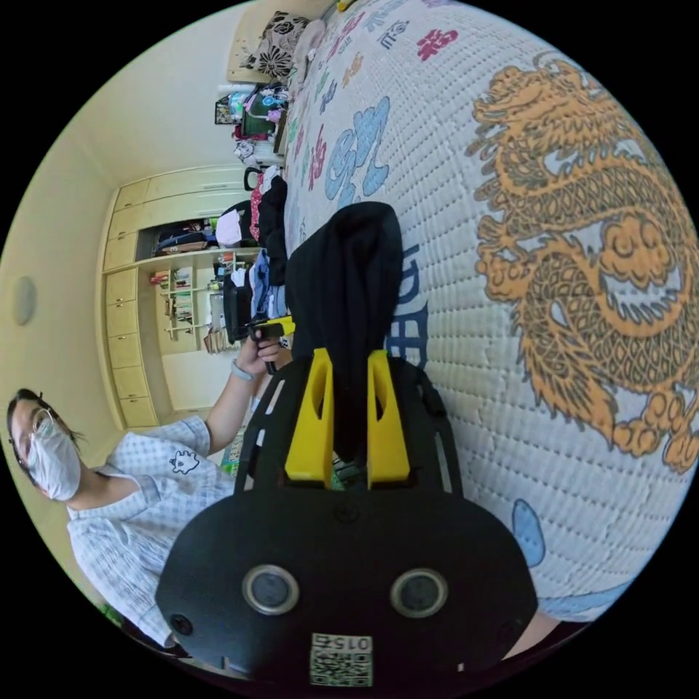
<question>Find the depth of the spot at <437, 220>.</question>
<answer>Approximately 88 millimetres.</answer>
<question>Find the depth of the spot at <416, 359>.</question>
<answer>Approximately 120 millimetres.</answer>
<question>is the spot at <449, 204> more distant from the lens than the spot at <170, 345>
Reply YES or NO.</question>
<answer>NO.</answer>
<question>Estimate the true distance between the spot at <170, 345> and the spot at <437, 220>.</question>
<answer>Approximately 3438 millimetres.</answer>
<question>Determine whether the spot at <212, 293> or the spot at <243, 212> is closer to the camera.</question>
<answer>The spot at <243, 212>.</answer>
